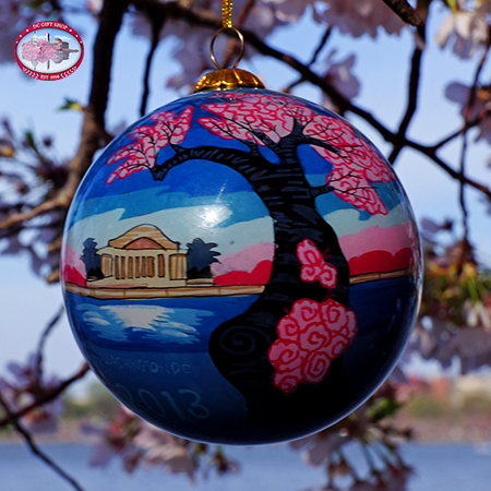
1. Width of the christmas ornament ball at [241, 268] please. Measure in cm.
6.9
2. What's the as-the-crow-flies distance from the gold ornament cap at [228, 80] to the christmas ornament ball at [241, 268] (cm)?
5.4
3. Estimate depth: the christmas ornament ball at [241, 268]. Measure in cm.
18.4
